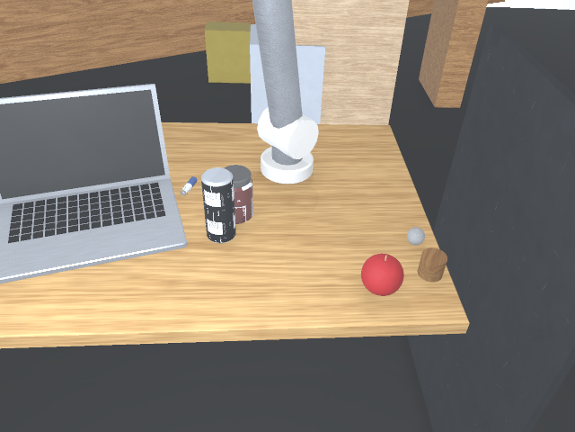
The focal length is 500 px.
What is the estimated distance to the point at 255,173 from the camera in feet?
3.596

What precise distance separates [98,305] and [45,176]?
12.57 inches

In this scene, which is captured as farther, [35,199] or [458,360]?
[458,360]

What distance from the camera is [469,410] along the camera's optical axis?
1269 mm

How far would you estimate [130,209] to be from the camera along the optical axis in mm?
970

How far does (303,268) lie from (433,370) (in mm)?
885

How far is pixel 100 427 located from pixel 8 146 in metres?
0.988

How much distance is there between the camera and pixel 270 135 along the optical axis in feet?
3.361

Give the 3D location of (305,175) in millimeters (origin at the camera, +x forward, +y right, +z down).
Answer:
(1065, 38, -87)

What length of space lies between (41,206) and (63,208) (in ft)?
0.131

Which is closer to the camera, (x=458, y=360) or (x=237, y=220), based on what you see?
(x=237, y=220)

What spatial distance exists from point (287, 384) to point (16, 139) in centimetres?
112.9

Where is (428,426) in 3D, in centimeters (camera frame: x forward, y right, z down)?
(156.6, 44.5, 66.3)

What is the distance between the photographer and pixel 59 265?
2.790 ft

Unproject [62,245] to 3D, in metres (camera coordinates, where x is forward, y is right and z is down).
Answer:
(0.889, -0.386, 0.050)

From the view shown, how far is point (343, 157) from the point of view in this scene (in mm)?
1154

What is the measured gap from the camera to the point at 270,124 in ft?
3.346

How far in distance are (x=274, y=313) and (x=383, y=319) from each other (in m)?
0.172

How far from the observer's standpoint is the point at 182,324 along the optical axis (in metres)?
0.776

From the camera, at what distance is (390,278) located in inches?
30.95
